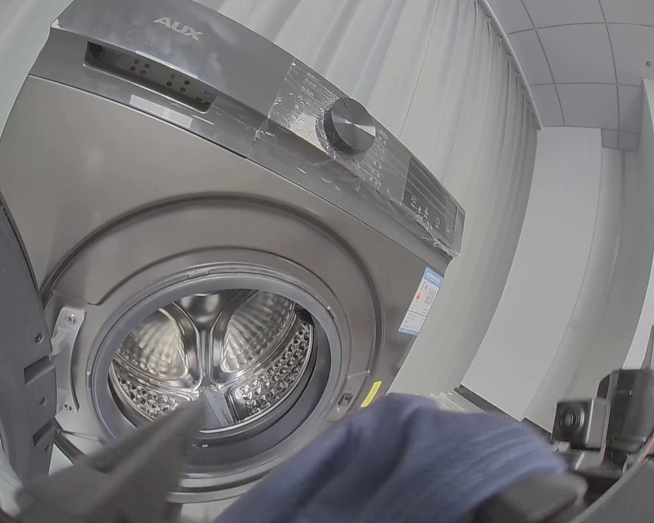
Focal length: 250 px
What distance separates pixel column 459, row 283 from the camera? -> About 156.0 centimetres from the camera.
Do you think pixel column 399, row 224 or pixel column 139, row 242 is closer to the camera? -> Closer: pixel column 139, row 242
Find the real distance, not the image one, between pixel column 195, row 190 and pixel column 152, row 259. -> Around 7.4 centimetres, point to point.
